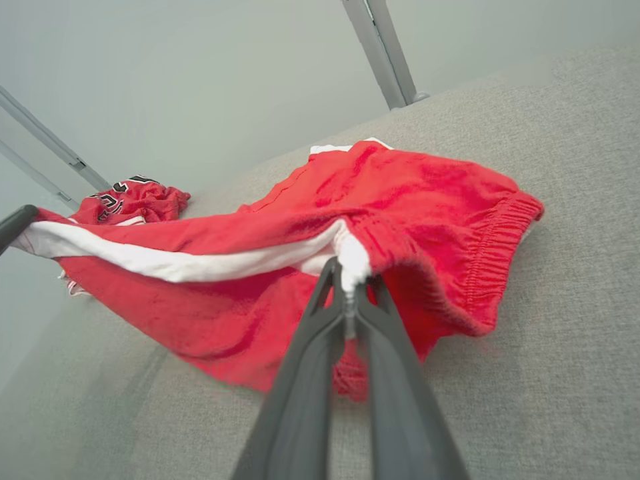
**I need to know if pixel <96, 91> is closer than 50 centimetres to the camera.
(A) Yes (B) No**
(B)

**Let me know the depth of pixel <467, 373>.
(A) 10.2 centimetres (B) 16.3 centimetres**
(B)

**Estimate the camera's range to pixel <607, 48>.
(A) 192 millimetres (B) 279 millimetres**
(B)

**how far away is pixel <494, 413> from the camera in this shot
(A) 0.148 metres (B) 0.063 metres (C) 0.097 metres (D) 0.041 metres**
(A)

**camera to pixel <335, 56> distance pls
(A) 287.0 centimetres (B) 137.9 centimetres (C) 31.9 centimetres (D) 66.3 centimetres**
(D)

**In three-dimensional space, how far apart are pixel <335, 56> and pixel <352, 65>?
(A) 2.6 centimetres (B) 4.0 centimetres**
(B)

